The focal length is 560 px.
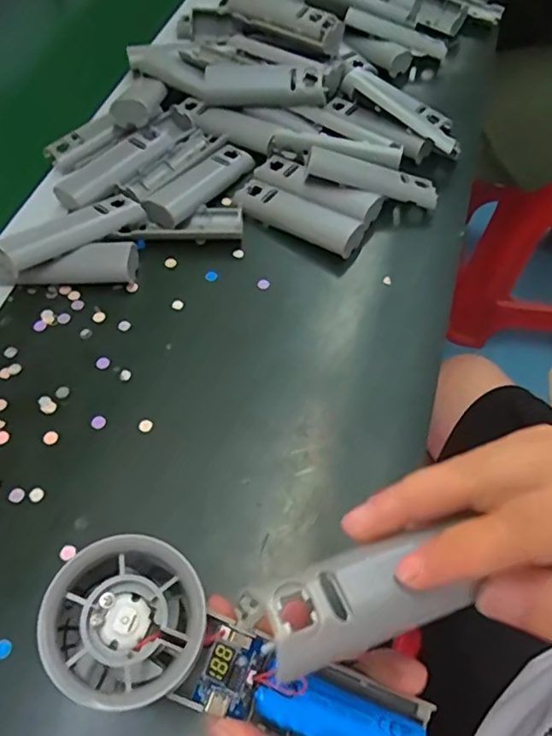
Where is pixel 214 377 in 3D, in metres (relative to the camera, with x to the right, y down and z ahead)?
(-0.040, 0.006, 0.362)

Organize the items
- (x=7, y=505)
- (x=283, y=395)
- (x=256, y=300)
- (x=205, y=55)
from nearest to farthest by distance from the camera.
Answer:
(x=7, y=505)
(x=283, y=395)
(x=256, y=300)
(x=205, y=55)

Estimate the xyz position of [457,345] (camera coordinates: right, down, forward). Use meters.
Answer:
(0.440, -0.055, 1.354)

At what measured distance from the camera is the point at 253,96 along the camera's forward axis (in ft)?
1.613

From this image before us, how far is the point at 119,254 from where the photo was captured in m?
0.394

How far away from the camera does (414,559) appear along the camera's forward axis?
0.193 metres

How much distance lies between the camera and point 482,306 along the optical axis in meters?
1.265

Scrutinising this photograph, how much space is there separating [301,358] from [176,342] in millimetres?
85

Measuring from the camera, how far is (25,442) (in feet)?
1.104

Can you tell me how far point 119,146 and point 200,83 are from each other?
0.111 metres

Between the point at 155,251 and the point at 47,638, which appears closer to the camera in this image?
the point at 47,638

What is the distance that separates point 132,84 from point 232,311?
0.914ft

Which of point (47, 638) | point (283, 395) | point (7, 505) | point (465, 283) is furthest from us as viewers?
point (465, 283)

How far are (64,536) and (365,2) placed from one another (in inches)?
22.94

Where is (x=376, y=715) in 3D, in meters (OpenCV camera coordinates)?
(0.038, 0.132, 0.212)

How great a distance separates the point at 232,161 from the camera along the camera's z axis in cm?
46.3

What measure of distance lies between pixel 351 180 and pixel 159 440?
0.813ft

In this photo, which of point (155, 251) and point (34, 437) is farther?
point (155, 251)

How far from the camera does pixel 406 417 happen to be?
0.334 meters

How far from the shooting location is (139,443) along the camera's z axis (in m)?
0.337

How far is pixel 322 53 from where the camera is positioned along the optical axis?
509mm

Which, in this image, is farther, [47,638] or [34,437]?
[34,437]

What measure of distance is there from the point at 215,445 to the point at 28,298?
0.582 ft
